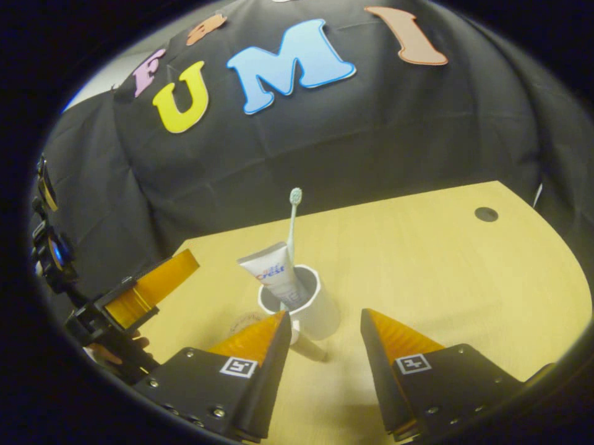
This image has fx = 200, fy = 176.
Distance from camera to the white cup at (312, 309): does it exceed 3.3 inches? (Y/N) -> Y
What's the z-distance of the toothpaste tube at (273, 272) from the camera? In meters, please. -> 0.179 meters
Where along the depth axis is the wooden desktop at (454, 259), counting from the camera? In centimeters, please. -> 23.9 centimeters
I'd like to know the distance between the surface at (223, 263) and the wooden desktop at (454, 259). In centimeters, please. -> 50.5 centimeters
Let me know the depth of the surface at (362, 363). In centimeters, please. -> 17.4 centimeters
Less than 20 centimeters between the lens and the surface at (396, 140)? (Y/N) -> N
